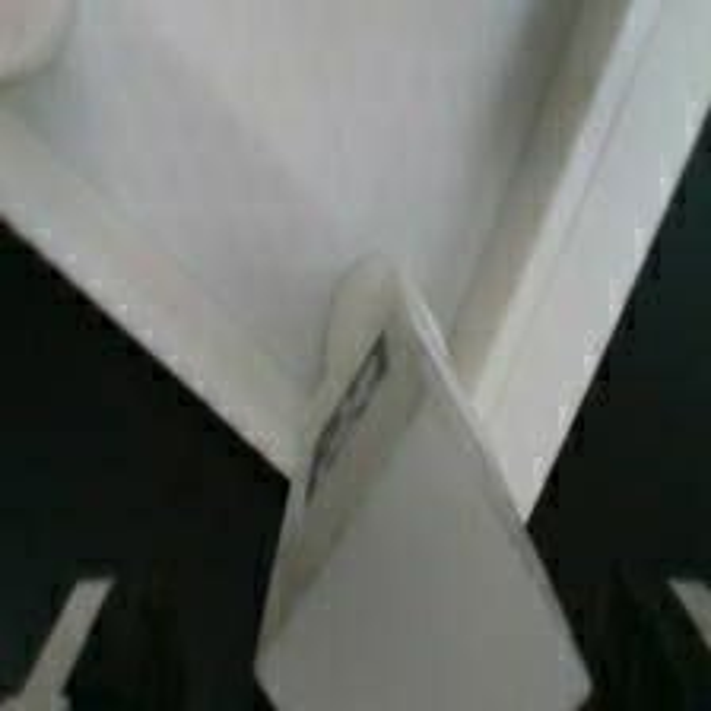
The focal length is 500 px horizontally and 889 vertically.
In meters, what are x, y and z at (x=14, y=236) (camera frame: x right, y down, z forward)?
(-0.099, -0.018, 0.144)

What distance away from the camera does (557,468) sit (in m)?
0.176

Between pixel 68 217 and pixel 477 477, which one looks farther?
pixel 68 217

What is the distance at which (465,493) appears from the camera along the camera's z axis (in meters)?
0.063

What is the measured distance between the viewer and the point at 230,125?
0.141m

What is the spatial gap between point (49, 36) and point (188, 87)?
3.4 centimetres

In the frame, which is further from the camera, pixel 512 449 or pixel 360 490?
pixel 512 449

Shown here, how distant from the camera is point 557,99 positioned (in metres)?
0.143

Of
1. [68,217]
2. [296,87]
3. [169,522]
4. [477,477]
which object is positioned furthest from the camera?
[169,522]

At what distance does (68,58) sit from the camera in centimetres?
13.4

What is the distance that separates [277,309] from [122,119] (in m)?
0.051

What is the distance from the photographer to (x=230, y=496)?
165 mm

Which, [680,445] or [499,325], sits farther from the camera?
[680,445]

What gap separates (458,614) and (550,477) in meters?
0.123

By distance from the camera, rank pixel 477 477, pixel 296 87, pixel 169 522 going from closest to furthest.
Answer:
pixel 477 477
pixel 296 87
pixel 169 522

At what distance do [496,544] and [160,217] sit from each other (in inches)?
4.50

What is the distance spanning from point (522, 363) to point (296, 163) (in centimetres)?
7.1

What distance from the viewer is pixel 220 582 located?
0.171m

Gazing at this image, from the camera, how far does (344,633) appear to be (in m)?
0.065

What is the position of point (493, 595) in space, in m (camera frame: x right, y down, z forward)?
(0.018, 0.018, 0.066)

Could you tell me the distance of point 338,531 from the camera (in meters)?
0.064

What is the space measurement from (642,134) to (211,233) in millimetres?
117

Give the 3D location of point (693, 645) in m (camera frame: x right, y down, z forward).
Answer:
(0.047, 0.024, 0.071)
